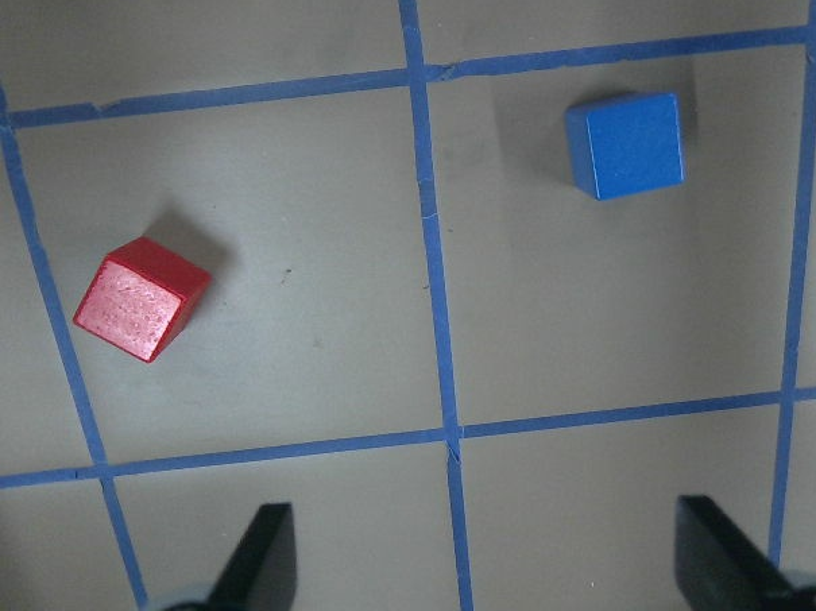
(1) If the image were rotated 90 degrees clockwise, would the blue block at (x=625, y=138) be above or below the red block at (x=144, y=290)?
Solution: below
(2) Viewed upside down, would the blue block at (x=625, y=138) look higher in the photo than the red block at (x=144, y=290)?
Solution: no
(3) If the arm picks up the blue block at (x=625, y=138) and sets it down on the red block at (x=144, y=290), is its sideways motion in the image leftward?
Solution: yes
